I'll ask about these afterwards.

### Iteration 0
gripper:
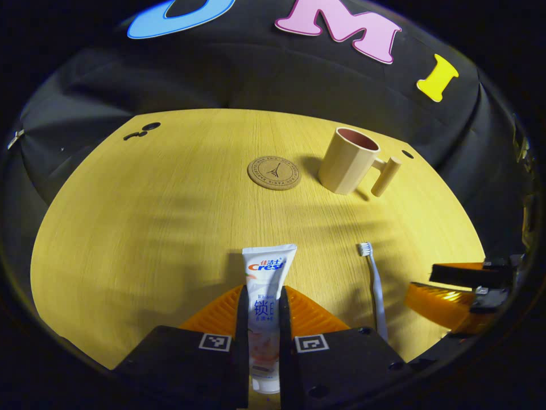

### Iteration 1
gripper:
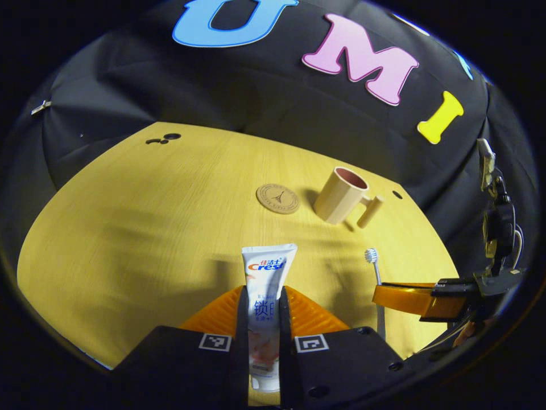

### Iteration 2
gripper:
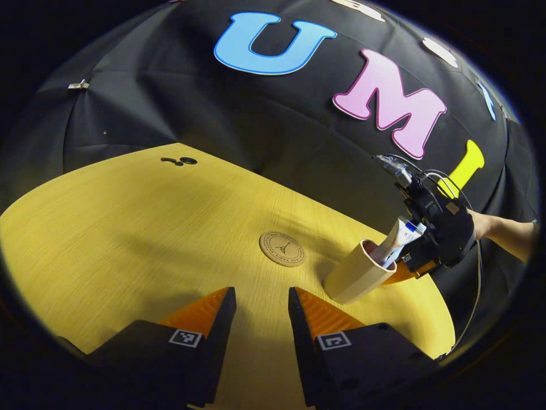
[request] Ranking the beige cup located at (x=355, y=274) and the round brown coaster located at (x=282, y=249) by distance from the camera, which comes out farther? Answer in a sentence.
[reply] The round brown coaster, it's more distant.
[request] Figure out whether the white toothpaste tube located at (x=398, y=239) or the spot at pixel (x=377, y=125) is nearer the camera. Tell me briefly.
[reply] the white toothpaste tube located at (x=398, y=239)
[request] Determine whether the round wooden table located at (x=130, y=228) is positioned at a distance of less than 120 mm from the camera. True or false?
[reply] false
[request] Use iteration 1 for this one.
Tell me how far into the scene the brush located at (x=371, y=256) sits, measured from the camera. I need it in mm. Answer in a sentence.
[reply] The depth is 212 mm.
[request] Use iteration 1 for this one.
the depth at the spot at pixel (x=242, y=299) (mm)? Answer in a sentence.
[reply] I'd estimate 111 mm.
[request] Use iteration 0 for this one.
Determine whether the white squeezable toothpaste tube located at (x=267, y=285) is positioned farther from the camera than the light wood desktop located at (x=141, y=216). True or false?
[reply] false
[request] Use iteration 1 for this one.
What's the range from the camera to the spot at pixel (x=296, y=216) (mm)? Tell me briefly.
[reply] About 334 mm from the camera.
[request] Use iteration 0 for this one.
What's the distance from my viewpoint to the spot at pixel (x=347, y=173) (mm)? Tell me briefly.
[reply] Maybe 252 mm.
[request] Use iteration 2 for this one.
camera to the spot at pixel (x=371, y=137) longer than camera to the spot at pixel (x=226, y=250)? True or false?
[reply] true
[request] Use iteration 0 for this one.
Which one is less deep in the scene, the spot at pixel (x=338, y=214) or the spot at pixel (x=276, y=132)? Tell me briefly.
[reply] The spot at pixel (x=338, y=214), by the look of it.
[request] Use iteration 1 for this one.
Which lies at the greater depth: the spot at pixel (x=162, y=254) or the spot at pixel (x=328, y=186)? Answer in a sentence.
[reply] The spot at pixel (x=328, y=186) is further away.
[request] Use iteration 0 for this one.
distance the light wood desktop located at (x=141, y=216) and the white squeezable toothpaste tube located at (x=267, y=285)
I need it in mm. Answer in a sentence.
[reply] They're about 196 mm apart.
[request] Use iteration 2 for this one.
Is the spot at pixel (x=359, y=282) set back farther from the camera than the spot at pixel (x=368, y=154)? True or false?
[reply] false
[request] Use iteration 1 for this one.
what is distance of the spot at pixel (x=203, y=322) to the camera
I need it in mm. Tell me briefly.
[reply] About 79 mm from the camera.
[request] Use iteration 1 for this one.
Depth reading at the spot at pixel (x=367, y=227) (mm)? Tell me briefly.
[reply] Roughly 374 mm from the viewpoint.
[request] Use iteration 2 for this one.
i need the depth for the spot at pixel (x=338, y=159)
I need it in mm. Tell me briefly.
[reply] 507 mm, roughly.
